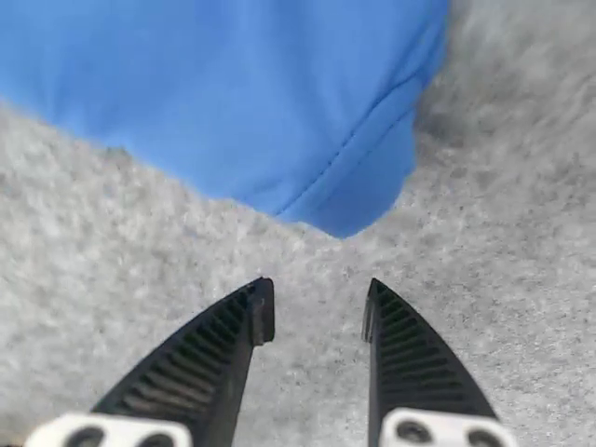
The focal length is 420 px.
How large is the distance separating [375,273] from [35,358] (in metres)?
0.19

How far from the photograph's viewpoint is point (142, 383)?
0.09 m

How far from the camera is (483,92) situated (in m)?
0.14

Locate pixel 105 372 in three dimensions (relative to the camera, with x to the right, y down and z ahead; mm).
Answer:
(-108, 80, 226)

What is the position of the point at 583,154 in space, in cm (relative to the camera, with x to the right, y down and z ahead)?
(9.8, -2.5, 15.0)

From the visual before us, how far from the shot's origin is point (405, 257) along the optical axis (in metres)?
0.18

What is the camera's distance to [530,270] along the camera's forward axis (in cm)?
17.6

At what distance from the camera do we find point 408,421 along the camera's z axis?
0.247 feet

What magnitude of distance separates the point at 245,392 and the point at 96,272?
9.9cm

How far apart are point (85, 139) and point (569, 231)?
0.622 ft

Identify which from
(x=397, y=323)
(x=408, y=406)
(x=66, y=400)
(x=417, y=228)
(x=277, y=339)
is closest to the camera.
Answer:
(x=408, y=406)

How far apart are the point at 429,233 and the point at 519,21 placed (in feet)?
0.26

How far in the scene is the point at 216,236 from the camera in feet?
0.58

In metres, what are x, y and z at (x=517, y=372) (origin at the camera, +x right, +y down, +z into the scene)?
(0.103, 0.072, 0.206)

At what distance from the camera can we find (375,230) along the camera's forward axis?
171mm

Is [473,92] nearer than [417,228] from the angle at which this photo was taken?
Yes

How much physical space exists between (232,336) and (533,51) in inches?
4.97

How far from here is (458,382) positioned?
0.288ft

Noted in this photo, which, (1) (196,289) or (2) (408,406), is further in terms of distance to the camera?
(1) (196,289)

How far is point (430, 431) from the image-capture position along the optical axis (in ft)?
0.24

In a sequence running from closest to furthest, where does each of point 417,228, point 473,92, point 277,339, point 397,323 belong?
point 397,323, point 473,92, point 417,228, point 277,339

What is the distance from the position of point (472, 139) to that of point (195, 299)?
0.448 feet

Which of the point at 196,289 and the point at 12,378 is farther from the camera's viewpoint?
the point at 12,378
